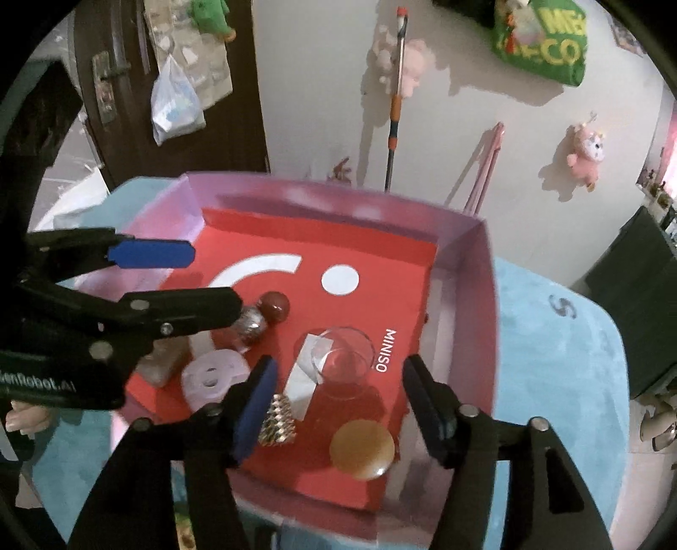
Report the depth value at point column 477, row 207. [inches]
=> Approximately 37.2 in.
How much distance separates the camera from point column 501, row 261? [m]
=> That's 0.249 m.
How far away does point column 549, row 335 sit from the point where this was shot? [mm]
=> Estimated at 190 mm.
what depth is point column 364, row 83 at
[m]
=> Roughly 0.767 m.
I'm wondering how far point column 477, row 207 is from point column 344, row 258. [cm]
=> About 97.3 cm, straight-line.
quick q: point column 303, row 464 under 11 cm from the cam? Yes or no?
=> No
